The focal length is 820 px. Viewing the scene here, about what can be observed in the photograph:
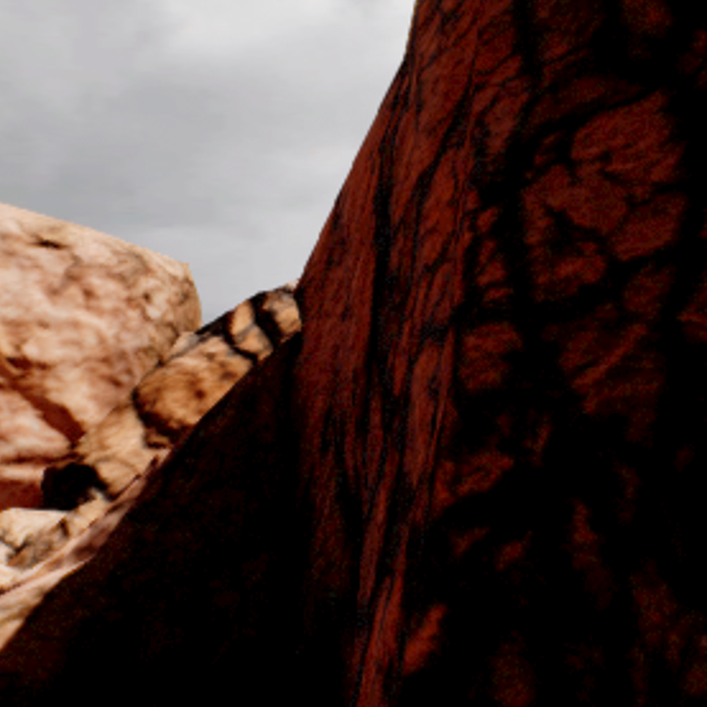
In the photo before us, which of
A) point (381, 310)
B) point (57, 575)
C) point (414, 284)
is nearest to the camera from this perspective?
point (414, 284)

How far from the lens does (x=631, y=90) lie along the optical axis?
6400mm

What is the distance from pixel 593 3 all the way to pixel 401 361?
3.70 m

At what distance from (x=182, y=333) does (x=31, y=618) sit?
34.6 metres

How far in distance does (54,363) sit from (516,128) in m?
36.1

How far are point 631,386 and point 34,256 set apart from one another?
40.1 metres

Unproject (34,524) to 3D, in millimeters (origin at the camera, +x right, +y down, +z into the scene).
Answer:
(-12370, 6522, 32262)

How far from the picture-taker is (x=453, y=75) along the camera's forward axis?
862 cm

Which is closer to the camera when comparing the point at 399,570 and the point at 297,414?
the point at 399,570

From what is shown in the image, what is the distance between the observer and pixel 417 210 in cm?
826

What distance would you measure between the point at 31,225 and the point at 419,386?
39.0m

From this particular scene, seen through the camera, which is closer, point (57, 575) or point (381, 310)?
point (381, 310)

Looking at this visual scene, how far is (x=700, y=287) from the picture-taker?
514cm

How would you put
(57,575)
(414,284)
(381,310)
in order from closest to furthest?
(414,284)
(381,310)
(57,575)

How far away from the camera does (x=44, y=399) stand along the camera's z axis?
38659mm

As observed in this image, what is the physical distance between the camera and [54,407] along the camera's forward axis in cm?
3877

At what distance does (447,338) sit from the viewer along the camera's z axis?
643 cm

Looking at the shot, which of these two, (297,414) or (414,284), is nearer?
(414,284)

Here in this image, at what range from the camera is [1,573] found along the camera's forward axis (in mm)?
28732

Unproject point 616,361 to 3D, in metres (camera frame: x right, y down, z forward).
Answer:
(1.67, 0.03, 5.17)

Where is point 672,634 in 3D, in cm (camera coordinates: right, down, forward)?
(173, 150, 451)

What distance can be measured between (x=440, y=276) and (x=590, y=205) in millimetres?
1626

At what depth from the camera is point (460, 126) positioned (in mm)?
7946
